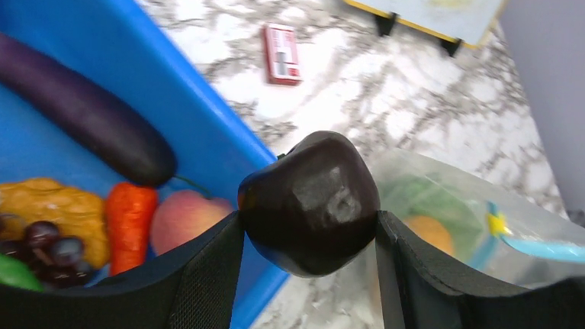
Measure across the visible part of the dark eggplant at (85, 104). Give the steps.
Actual size ≈ 4.4 cm
Edges: (65, 132), (100, 86)
Size in pixels = √((100 - 65)² + (132 - 86)²) = 58 px
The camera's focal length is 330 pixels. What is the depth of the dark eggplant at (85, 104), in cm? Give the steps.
Depth = focal length · actual size / size in pixels = 330 · 4.4 / 58 = 25.0 cm
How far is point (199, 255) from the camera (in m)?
0.093
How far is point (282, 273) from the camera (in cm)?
23.2
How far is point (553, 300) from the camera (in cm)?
4.0
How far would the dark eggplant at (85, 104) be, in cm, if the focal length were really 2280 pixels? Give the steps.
Depth = focal length · actual size / size in pixels = 2280 · 4.4 / 58 = 173.0 cm
